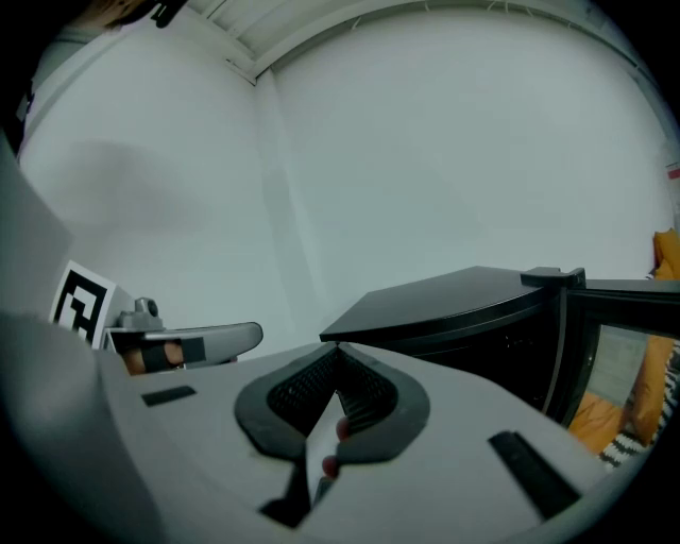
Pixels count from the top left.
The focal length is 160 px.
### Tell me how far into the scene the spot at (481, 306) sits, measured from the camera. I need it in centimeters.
It's about 16.0 centimetres away.

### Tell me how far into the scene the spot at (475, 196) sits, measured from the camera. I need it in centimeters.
It's about 39.9 centimetres away.

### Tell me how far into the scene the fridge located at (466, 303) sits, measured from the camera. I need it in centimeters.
It's about 18.9 centimetres away.

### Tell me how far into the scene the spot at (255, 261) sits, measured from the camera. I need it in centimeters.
It's about 56.1 centimetres away.

